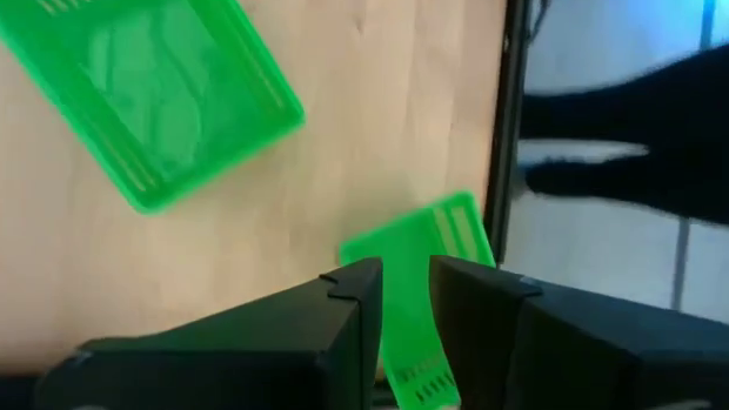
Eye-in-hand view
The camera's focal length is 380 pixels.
I'd like to know the distance between the corner basket @ (441, 246) and the spot at (635, 236). Use meters.
1.485 m

If I'm looking through this camera, how far away is the corner basket @ (441, 246)? Use meters.
0.328 m

Depth reading at the spot at (706, 190)? Use meters.
0.658 m

What's the range from the camera to the spot at (52, 62)? Use meters.
0.245 m

Depth estimate for the spot at (635, 236), please. Use meters.
1.443 m

How far is the spot at (410, 208) from me, looking through this camera? Use meters.
0.341 m

